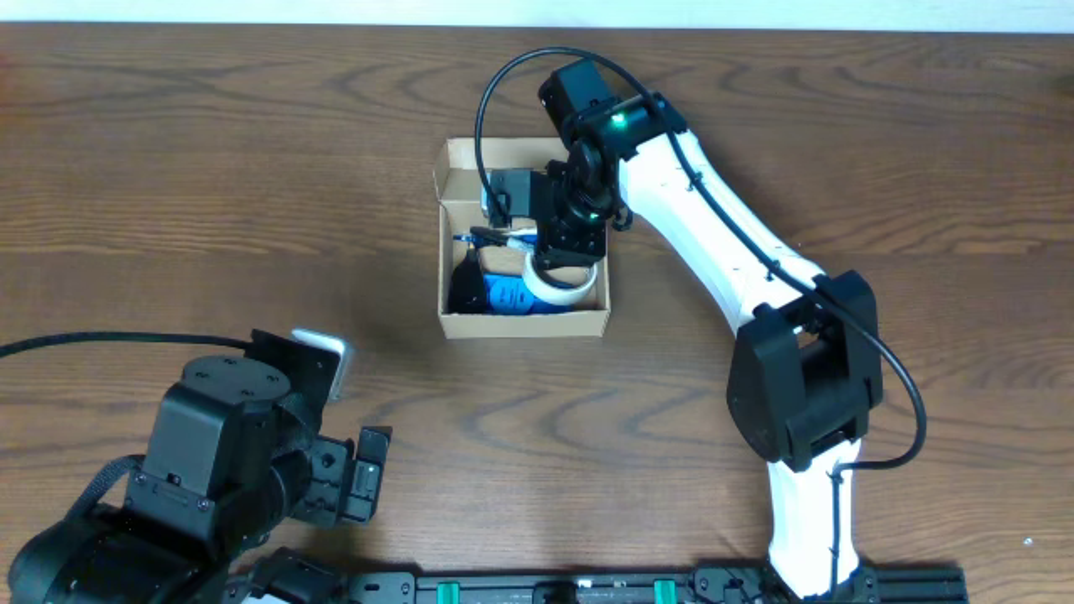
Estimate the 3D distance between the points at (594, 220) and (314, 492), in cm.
36.9
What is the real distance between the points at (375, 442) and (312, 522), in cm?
6.9
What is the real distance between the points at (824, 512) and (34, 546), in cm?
52.7
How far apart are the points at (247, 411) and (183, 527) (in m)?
0.07
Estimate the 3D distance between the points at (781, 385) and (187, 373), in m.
0.36
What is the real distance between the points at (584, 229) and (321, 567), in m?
0.41
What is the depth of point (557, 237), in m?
0.77
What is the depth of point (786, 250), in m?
0.53
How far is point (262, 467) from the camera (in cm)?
43.6
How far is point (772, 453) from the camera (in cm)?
53.9
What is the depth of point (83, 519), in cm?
38.5
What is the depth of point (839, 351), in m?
0.54
